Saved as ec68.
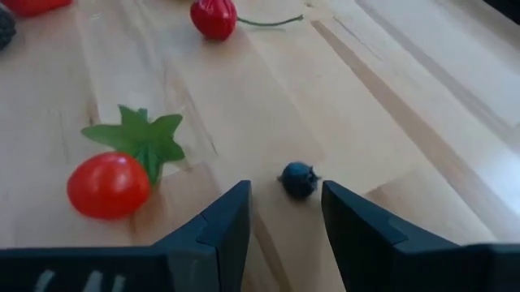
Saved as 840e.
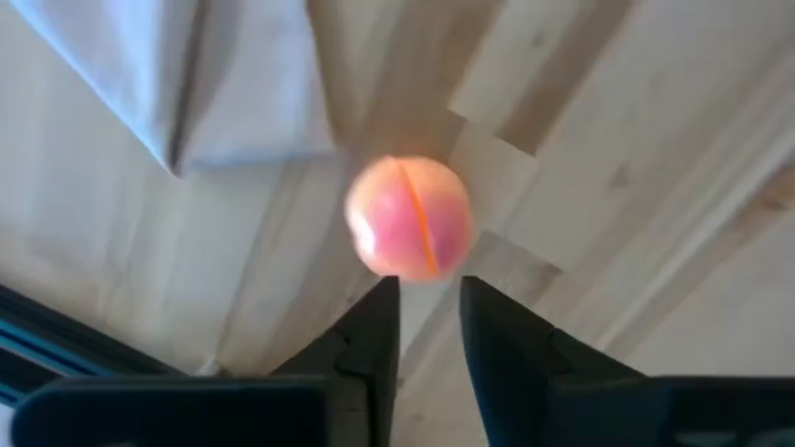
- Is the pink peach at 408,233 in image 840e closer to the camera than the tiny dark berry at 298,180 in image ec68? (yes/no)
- No
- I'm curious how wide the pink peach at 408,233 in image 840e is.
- 53 mm
